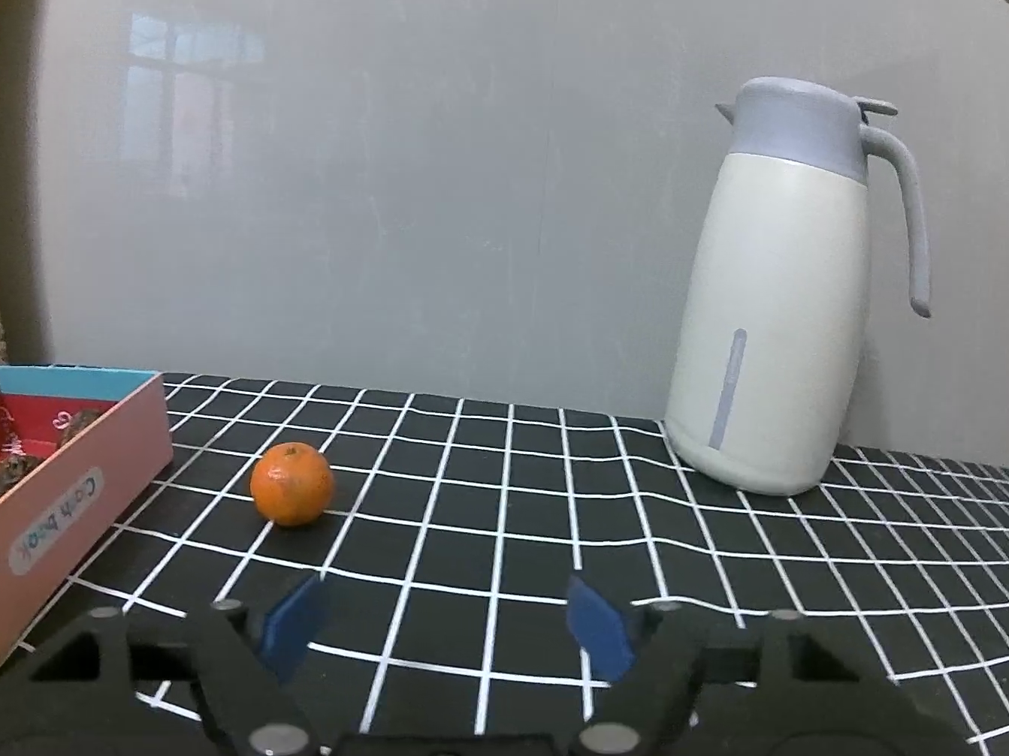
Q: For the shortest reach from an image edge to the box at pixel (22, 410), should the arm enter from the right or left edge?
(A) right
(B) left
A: (B) left
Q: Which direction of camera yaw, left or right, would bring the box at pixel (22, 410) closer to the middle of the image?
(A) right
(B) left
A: (B) left
